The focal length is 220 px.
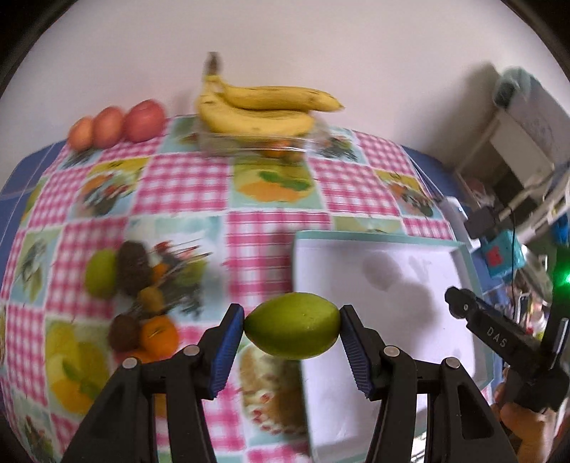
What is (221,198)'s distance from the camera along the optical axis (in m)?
0.242

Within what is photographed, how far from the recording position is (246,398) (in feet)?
0.515

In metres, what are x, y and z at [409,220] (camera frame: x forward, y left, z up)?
(0.294, -0.184, 0.045)

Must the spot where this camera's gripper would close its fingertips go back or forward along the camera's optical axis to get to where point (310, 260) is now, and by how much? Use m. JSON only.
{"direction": "forward", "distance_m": 0.099}

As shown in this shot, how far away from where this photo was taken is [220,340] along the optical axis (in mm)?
78

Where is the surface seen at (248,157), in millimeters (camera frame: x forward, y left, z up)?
(288, 56, 132)

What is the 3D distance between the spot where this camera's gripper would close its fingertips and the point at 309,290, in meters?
0.086

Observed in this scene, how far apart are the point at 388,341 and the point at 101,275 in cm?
29.6

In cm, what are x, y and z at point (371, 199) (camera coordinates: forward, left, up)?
(29.5, -12.0, 7.3)

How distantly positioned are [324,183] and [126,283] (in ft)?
0.880

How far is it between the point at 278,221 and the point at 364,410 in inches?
8.79

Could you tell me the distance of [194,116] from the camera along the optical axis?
1.089 ft

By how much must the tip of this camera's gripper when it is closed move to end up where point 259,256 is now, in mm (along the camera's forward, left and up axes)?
(94, 30, 29)

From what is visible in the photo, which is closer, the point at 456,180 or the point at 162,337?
the point at 162,337

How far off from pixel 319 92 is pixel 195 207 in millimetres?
235

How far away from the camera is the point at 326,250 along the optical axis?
23.9cm

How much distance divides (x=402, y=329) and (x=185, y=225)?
10.58 inches

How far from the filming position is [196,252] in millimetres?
211

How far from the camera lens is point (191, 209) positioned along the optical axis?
0.228 meters

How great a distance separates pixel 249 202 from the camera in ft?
0.810

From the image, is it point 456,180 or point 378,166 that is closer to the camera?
point 378,166

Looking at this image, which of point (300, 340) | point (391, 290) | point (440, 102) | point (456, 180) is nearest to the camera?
point (300, 340)

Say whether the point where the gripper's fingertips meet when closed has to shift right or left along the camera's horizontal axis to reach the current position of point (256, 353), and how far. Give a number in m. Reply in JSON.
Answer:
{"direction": "left", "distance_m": 0.029}

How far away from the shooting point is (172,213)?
0.725ft

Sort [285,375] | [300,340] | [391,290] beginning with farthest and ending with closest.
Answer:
[391,290], [285,375], [300,340]

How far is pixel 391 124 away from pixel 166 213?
48.3cm

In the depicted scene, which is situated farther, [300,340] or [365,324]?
[365,324]
